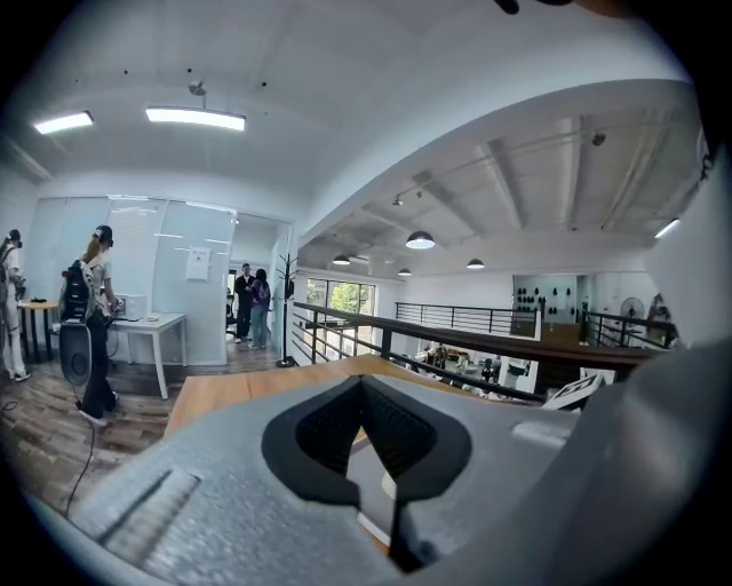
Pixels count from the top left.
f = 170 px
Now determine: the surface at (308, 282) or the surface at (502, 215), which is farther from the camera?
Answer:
The surface at (308, 282).
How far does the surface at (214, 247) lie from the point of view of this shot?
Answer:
6.9 ft.
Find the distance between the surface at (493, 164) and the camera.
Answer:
7.7 ft.
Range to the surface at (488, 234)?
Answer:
16.1 ft.
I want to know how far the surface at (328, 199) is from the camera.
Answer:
7.1 ft.
